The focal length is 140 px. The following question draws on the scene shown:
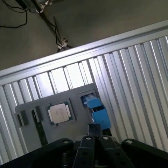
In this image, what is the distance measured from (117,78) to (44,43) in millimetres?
984

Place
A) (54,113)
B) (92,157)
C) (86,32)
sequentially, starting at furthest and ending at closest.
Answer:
1. (86,32)
2. (54,113)
3. (92,157)

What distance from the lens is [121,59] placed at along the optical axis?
1.125 ft

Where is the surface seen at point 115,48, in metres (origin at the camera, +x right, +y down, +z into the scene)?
(0.076, -0.088, 0.340)

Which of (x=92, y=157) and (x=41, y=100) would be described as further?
(x=41, y=100)

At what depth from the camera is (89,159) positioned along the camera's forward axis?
7.8cm

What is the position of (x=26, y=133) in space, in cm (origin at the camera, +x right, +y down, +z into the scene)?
(-14.1, 12.1, 33.1)

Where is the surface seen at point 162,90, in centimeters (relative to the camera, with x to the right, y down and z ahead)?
(19.4, 1.5, 34.0)

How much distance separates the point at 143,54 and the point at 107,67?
0.098 m

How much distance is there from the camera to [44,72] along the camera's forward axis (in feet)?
1.111

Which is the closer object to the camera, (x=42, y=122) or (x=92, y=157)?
(x=92, y=157)

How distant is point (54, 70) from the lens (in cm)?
33.9

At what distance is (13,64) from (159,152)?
1.282 m

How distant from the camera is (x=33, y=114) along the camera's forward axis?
0.309 m

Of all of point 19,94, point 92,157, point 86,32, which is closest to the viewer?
point 92,157

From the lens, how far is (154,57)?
343mm

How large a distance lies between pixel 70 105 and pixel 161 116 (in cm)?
22.6

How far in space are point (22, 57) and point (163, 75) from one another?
1.115 meters

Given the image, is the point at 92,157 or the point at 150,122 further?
the point at 150,122

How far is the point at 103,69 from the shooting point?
0.340 m

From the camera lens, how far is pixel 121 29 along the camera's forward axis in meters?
1.166

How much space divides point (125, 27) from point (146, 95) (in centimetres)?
99.0

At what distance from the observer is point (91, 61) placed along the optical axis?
1.117 ft
